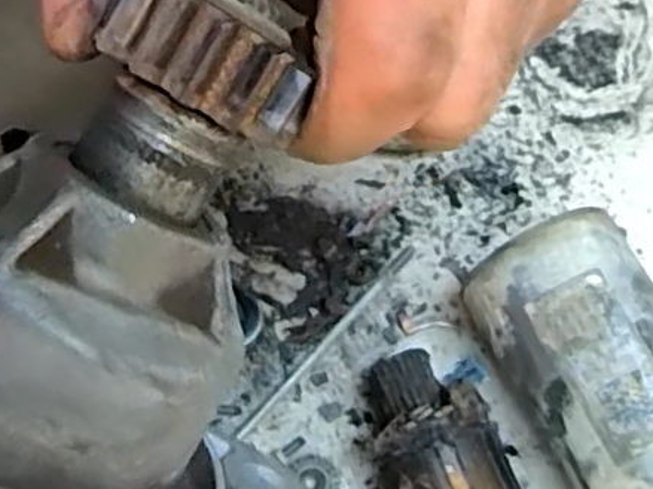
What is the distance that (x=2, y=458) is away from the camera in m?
0.114

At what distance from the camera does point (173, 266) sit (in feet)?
0.418

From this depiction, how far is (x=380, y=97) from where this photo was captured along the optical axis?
0.124m

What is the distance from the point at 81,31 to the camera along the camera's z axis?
127mm

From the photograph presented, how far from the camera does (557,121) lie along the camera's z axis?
1.270ft

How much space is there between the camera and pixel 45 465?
117 millimetres

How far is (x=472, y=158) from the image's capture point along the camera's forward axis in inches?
14.88

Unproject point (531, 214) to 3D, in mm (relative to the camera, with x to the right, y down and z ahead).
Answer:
(91, -13, 366)

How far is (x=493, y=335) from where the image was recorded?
300mm

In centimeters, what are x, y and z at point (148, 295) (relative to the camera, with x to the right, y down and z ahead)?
(-2.6, 0.7, 12.6)

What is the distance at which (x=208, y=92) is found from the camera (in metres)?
0.124

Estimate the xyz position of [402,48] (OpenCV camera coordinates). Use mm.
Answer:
(11, -28, 119)
